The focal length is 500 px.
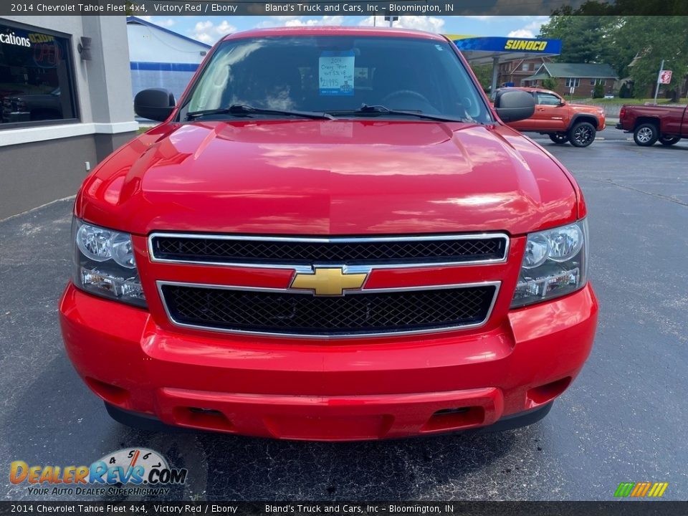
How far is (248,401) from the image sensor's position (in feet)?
5.50

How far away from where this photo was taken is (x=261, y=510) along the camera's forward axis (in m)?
2.02

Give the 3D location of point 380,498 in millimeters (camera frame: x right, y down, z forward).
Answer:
(151, 1005, 2094)

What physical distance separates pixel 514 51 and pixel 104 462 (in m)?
27.2

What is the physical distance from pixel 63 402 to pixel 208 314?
146cm

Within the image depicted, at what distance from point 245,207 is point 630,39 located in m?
73.6

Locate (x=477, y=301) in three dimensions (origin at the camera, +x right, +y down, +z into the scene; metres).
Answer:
(0.47, 0.15, 1.76)

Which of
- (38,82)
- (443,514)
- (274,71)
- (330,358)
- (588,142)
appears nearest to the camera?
(330,358)

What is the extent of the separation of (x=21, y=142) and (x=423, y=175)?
20.6 feet

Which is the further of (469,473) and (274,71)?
(274,71)

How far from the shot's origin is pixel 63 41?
7242 millimetres

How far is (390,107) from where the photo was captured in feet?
9.43

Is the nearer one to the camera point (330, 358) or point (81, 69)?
point (330, 358)

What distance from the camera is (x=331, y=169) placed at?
1.81 metres

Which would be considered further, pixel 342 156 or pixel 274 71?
pixel 274 71

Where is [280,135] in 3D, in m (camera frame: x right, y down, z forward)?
(-0.29, -0.55, 2.26)

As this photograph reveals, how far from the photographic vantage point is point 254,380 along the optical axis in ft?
5.46

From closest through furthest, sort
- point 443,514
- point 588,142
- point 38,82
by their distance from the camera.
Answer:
point 443,514 < point 38,82 < point 588,142

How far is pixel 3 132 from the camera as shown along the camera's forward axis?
5.91 m

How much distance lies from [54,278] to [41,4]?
437cm

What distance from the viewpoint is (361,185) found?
172cm

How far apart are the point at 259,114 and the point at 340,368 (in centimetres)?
162

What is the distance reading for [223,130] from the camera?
7.76 feet
